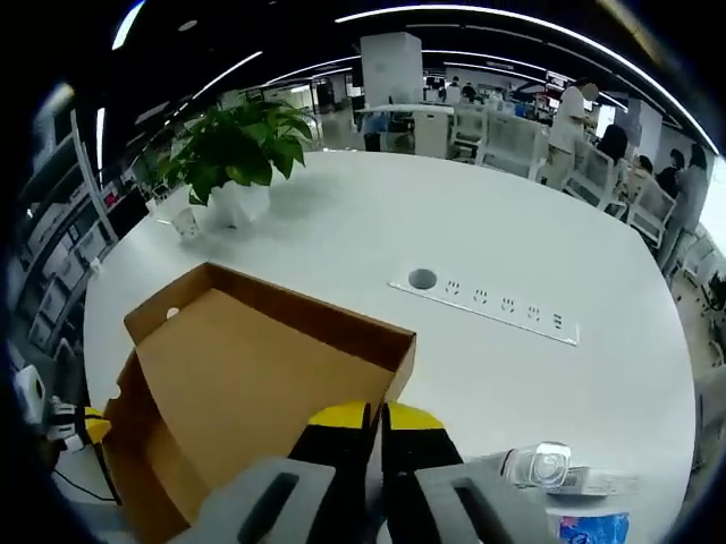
[request] How far from the camera would you say the point at (505, 288) is? Answer in a sentence.
[reply] It's roughly 31.8 cm from the lens.
[request] Compute the depth of the point at (376, 115) in camera coordinates. Answer in a sentence.
[reply] I'd say 316.8 cm.
[request] what is distance of the point at (393, 155) to the camera
Tell me briefly.
[reply] Roughly 76.1 cm.
[request] How far away does the point at (172, 322) sit from the point where this was shot? Answer in a sentence.
[reply] I'd estimate 21.7 cm.
[request] How far is the point at (294, 321) to the point at (373, 178)? Tell me briefly.
[reply] ~53.6 cm
